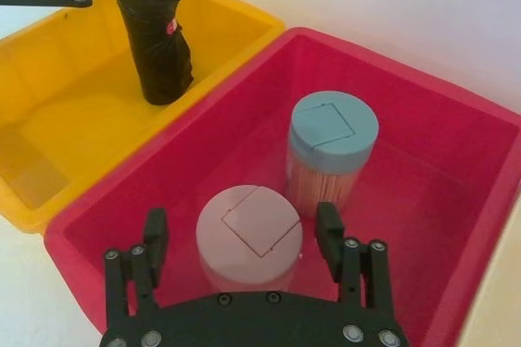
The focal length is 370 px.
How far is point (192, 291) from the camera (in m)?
0.244
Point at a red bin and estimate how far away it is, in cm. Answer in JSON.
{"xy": [448, 218], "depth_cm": 26.8}
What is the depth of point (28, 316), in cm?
23.7
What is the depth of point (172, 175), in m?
0.256
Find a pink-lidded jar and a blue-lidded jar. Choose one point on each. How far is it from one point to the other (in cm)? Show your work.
Pink-lidded jar: pixel (249, 230), depth: about 16.8 cm
Blue-lidded jar: pixel (330, 143), depth: about 21.0 cm
Difference in the image plane: about 6.3 cm
Depth difference = 21.0 - 16.8 = 4.2 cm
Total distance = sqrt(difference in the image plane^2 + depth difference^2) = sqrt(6.3^2 + 4.2^2) = 7.6 cm
